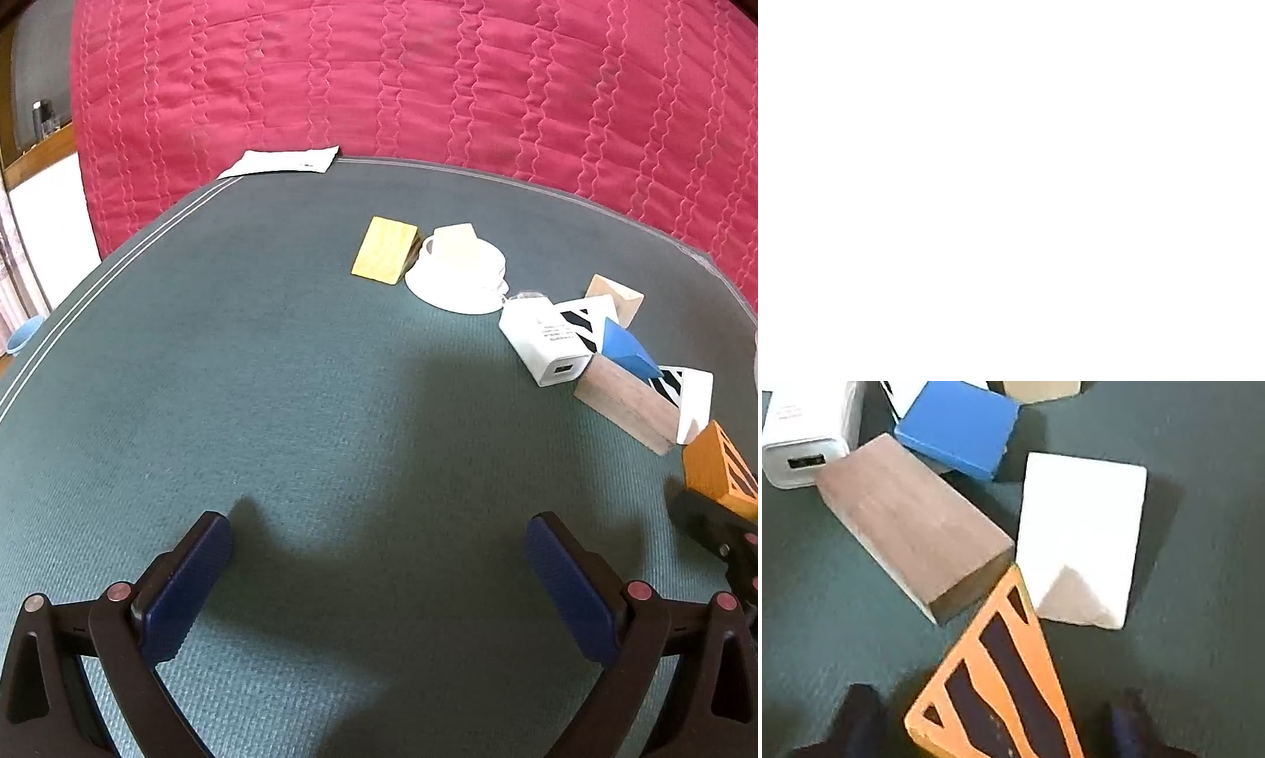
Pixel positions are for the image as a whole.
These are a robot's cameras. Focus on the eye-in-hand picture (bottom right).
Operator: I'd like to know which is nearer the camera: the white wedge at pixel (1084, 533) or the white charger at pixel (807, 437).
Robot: the white wedge
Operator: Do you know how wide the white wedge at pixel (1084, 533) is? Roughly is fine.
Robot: 3 cm
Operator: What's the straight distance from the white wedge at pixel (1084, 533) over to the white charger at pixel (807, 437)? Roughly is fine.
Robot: 9 cm
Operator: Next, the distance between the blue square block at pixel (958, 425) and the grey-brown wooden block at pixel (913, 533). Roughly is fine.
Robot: 4 cm
